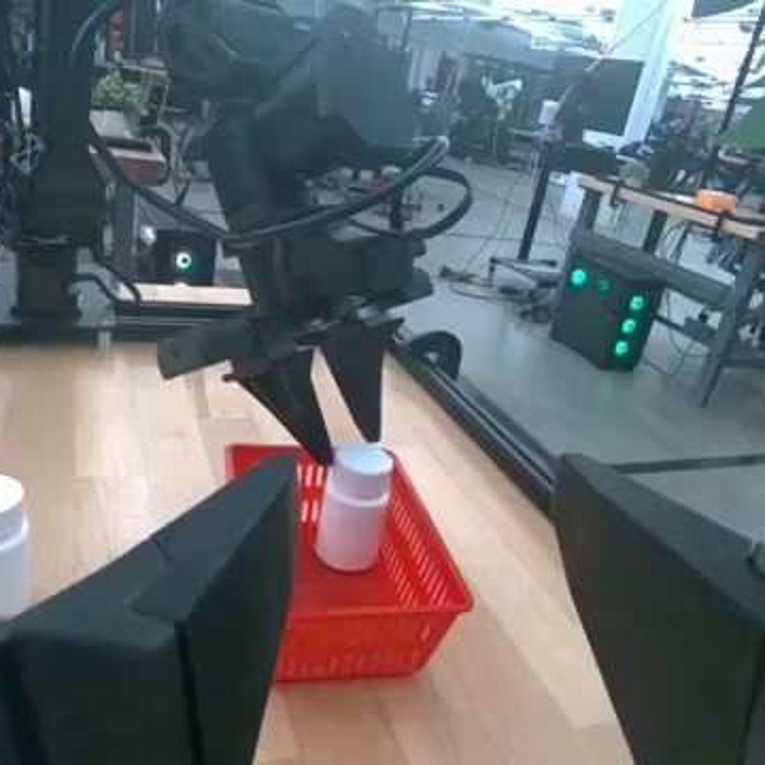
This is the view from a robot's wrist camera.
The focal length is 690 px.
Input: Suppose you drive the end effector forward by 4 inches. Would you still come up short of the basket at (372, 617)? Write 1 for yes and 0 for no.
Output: 1
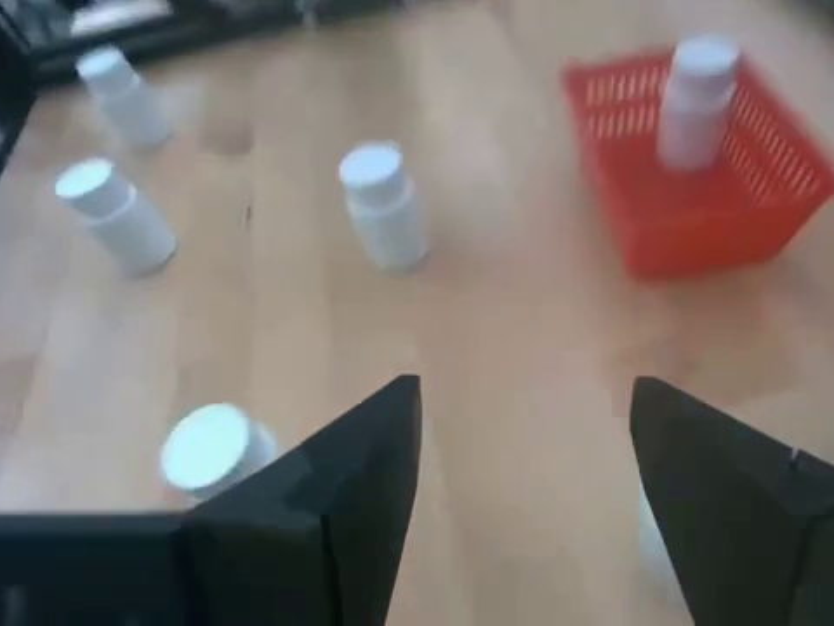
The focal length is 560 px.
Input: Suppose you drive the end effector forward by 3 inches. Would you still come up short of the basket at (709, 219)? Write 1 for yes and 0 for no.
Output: 1
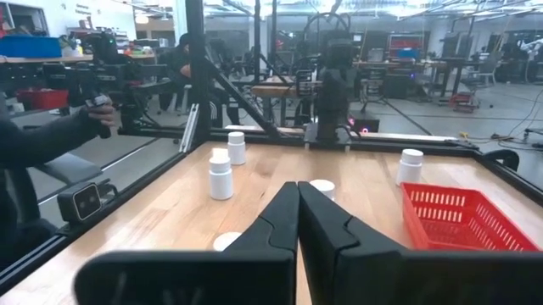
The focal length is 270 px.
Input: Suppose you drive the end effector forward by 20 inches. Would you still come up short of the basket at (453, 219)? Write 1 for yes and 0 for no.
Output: 0
